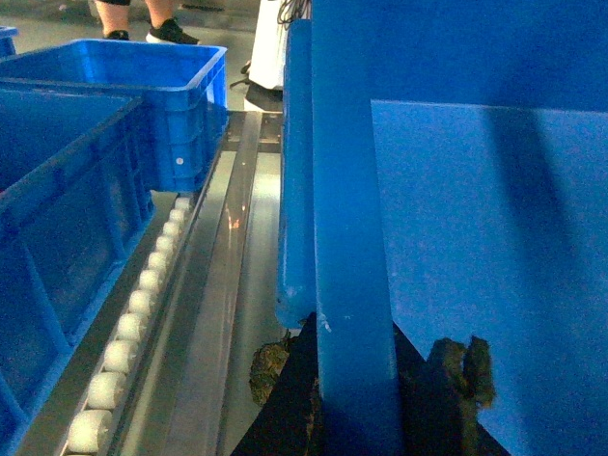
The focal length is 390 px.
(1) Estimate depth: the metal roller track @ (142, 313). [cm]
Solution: 41.9
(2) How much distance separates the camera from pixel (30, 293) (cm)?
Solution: 30.0
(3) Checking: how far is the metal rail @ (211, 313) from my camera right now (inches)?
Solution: 15.0
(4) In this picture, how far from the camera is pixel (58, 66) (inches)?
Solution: 30.9
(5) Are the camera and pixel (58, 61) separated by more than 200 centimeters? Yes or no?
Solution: no
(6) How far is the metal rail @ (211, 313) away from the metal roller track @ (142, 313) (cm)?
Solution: 9.2
